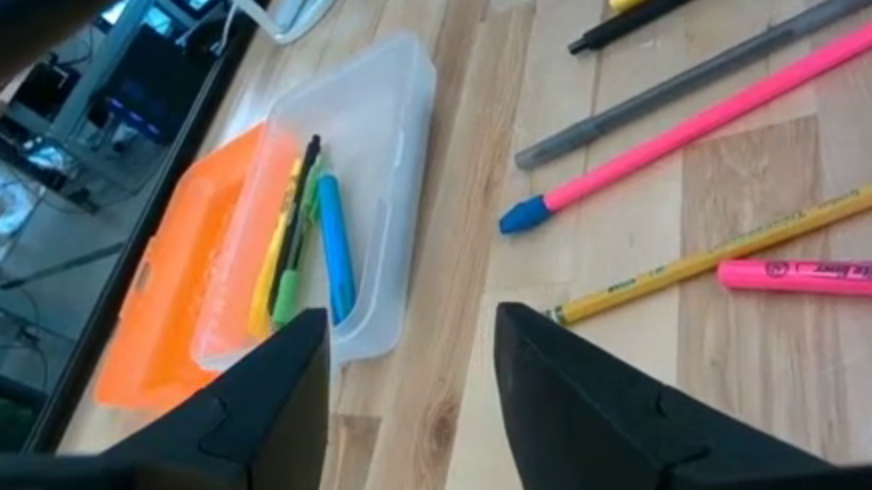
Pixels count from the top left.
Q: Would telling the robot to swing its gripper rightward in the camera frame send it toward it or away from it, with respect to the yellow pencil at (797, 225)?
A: Toward it.
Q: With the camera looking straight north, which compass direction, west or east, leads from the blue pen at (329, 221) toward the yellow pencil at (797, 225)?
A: East.
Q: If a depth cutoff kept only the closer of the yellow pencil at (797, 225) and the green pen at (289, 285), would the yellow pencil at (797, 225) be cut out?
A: No.
